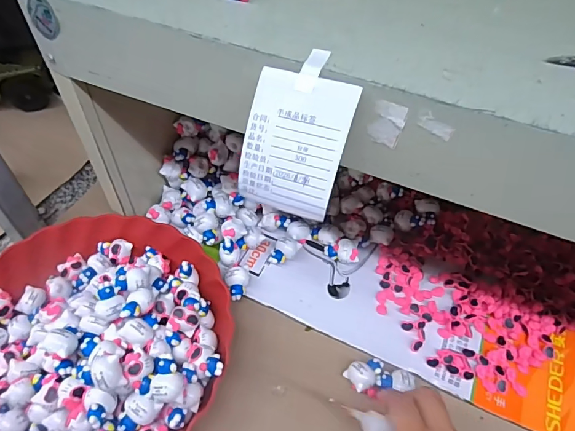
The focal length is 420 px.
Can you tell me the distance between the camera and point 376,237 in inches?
18.17

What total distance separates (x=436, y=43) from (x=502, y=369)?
0.991ft

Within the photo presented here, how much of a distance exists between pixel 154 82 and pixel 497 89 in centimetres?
19.3

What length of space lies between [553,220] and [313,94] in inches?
5.30

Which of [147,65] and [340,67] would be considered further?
[147,65]

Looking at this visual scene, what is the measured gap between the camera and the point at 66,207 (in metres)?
0.502

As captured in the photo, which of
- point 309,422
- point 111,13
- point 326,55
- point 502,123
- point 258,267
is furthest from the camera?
point 258,267

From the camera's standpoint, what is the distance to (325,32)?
0.226m

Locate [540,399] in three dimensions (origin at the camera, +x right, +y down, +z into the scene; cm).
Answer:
(21.8, 15.9, 37.5)

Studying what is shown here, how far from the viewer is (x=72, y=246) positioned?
0.434 metres

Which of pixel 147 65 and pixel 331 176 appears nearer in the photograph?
pixel 331 176

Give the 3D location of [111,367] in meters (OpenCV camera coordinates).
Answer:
(-0.129, 0.111, 0.305)

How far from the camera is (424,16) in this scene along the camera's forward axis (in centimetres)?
24.1

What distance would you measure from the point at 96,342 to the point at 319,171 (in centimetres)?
24.2

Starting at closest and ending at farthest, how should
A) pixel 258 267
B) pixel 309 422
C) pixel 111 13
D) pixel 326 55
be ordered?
pixel 326 55 → pixel 111 13 → pixel 309 422 → pixel 258 267

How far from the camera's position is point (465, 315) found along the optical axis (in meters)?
0.416

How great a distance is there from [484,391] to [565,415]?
0.065 metres

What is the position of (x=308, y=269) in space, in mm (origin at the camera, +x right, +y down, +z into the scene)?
(22, 57, 445)

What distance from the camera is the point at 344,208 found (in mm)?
476

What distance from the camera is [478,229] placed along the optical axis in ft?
1.555

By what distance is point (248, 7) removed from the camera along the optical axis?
0.244m

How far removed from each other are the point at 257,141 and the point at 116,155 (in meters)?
0.215

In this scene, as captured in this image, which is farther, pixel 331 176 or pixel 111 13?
pixel 111 13
